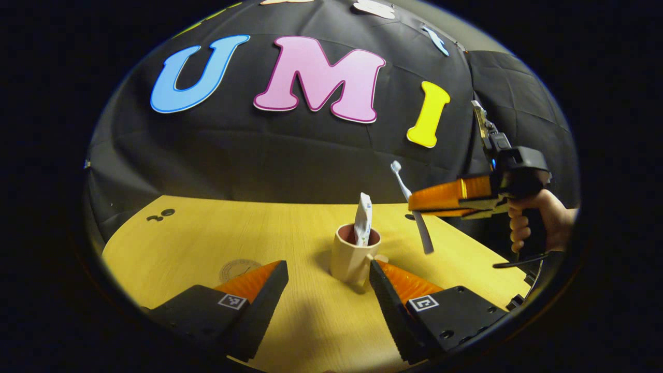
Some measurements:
The estimated depth of the spot at (456, 280) from the camera is 23.1 cm.
The z-distance from the camera to the round coaster located at (237, 269) is 23.1 cm.
The extra depth of the spot at (235, 224) over the beige cup located at (352, 256) is 14.0 cm.
The distance of the beige cup located at (352, 256) from the round coaster located at (237, 269) is about 20.6 cm.
The distance from the camera to the wooden desktop located at (207, 243) is 26.5 cm.
